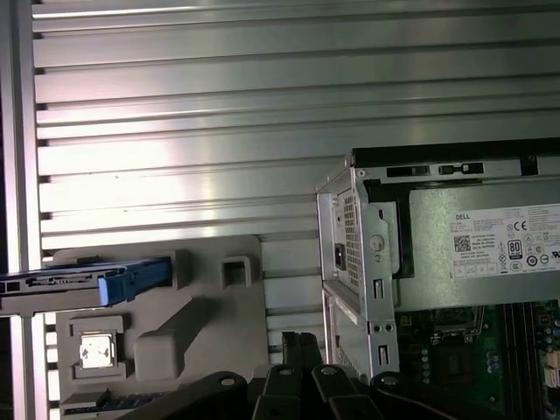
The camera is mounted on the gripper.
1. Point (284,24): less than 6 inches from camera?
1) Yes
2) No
2
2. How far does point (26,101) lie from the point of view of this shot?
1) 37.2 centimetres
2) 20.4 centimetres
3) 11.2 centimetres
1
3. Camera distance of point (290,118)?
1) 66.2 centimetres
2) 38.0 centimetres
2
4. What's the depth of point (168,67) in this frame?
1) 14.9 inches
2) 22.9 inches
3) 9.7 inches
1
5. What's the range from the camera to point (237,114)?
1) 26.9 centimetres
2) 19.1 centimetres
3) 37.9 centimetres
3
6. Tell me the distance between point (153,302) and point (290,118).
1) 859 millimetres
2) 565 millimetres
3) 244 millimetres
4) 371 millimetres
3
